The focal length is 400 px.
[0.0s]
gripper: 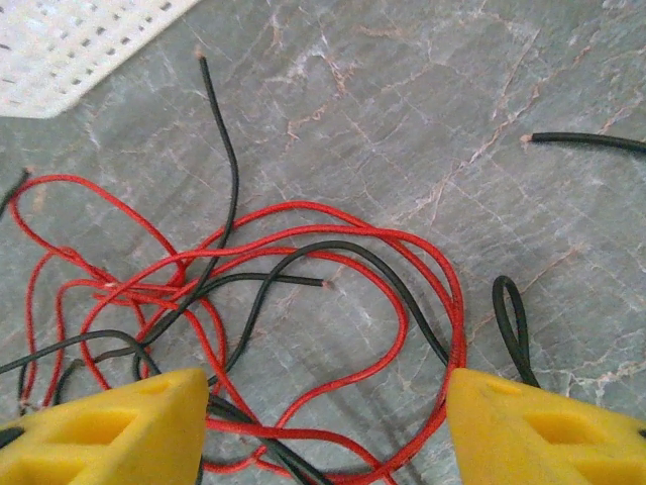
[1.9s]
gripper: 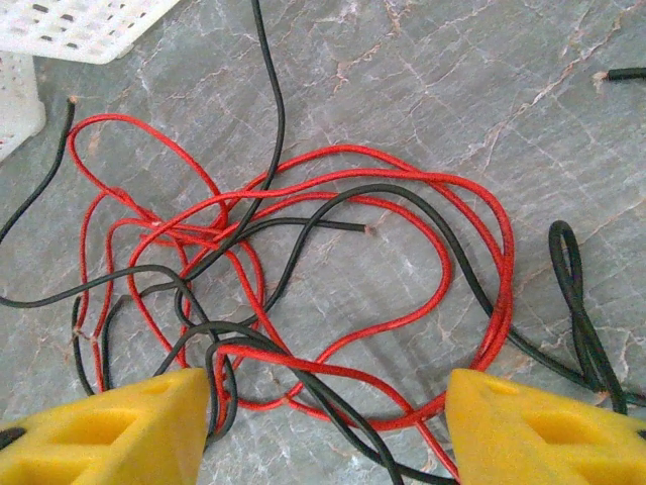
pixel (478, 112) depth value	148mm
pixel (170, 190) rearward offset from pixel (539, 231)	93mm
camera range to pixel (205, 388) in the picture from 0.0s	92mm
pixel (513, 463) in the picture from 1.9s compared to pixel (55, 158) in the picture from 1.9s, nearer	Pixel (513, 463) in the picture from 1.9s
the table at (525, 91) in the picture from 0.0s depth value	146mm
